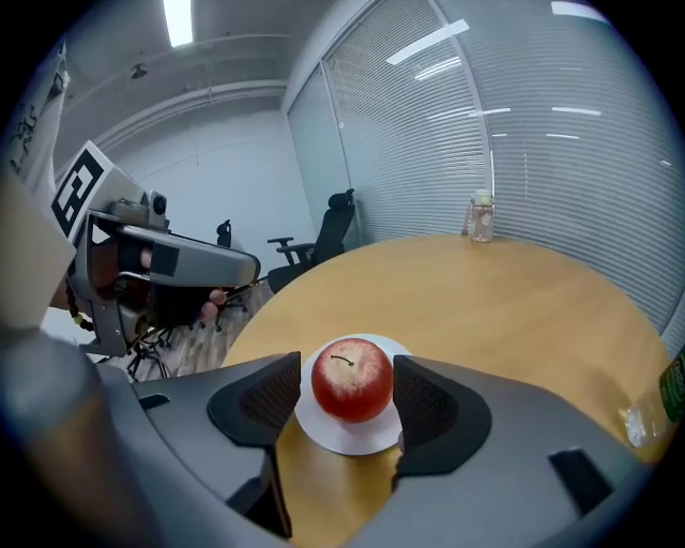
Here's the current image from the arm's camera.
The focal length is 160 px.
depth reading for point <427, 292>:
28 cm.
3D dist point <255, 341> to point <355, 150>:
133 cm.
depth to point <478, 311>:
20 cm.
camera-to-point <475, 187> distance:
56 cm.
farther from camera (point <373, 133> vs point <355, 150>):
Point <355, 150>.
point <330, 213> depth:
136 cm.
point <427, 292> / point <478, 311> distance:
10 cm.
